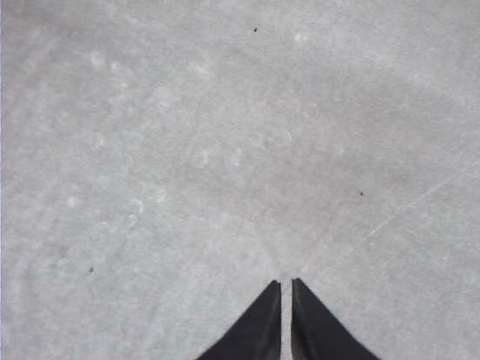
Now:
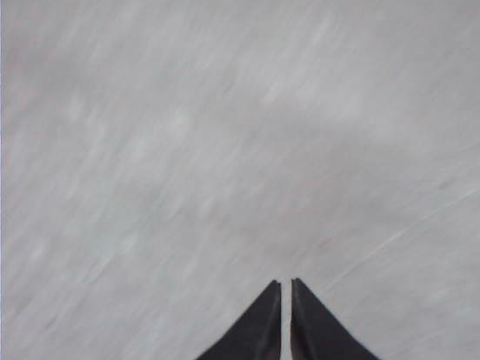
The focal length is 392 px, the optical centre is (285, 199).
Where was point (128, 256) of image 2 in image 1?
[158, 210]
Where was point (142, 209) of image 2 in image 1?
[169, 161]
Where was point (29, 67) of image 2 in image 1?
[47, 14]
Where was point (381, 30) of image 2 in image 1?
out of view
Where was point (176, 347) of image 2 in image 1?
[210, 299]
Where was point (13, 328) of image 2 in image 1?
[49, 280]
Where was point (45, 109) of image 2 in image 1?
[66, 58]
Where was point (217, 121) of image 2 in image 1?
[244, 67]
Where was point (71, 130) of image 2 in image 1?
[94, 80]
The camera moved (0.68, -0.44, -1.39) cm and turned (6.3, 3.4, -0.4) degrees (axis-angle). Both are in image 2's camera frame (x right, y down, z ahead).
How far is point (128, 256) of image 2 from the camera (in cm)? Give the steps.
Match in image 1: (158, 210)
Lens distortion: small
With the camera's turn undone = (158, 210) rotated by (-6.3, -3.4, 0.4) degrees = (130, 253)
Parallax in y = 253 - 256 = -3 px, too small to triangulate
Depth by eye: about 31.7 cm
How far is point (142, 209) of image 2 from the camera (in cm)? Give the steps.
Match in image 1: (169, 161)
Lens distortion: small
With the camera's turn undone = (169, 161) rotated by (-6.3, -3.4, 0.4) degrees = (144, 203)
Parallax in y = 203 - 209 = -6 px, too small to triangulate
Depth by eye: about 33.1 cm
